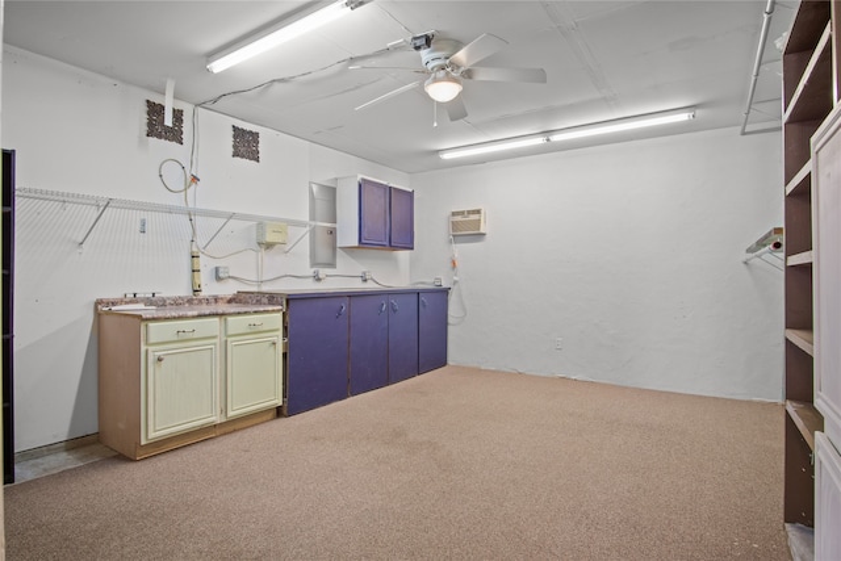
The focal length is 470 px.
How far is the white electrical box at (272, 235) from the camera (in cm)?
416.4
